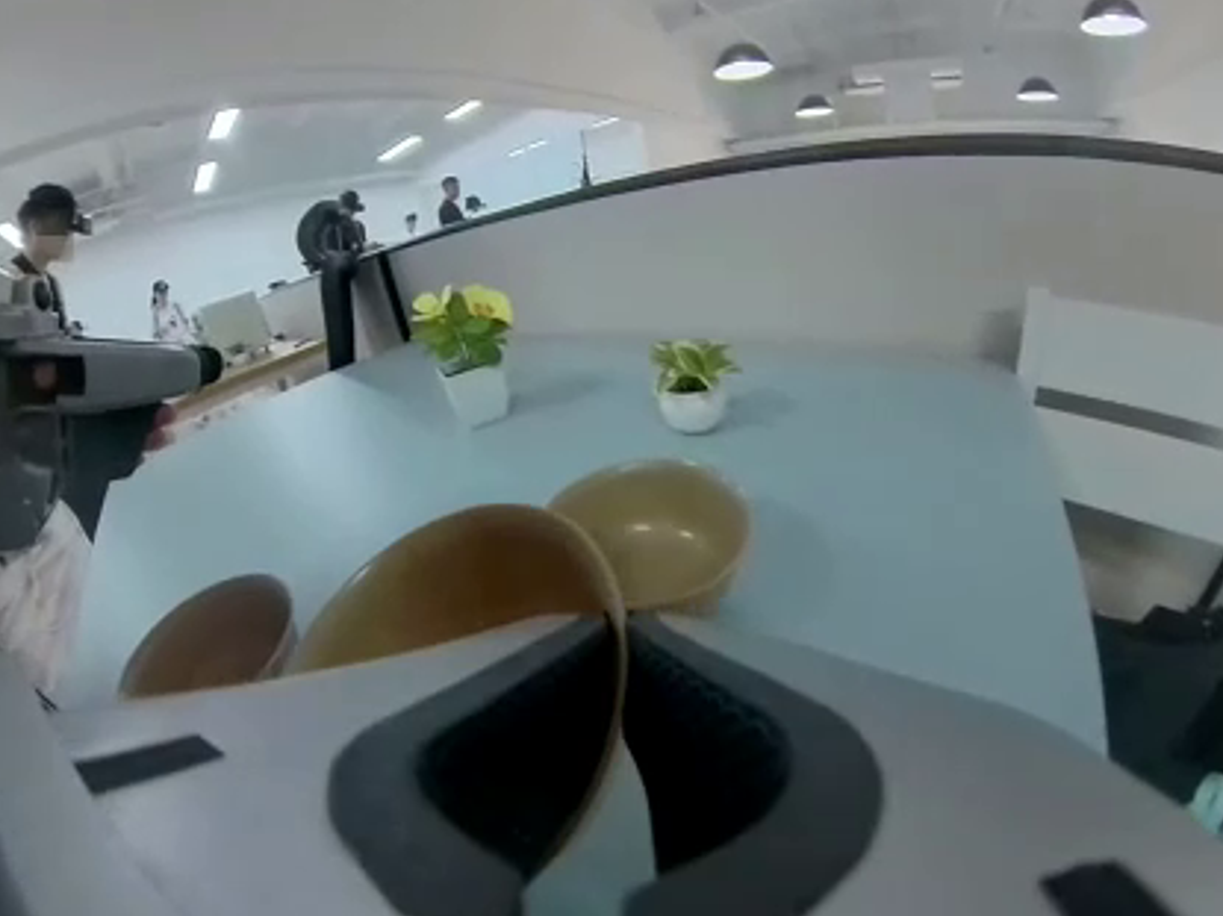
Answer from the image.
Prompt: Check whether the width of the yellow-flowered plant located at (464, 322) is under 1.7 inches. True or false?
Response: False.

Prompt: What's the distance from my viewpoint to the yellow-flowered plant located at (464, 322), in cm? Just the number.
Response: 43.9

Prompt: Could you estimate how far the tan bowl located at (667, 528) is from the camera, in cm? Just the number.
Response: 26.4

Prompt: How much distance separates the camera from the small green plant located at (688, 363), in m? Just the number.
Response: 0.377

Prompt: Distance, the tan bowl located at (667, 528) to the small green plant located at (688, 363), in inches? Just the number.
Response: 6.3

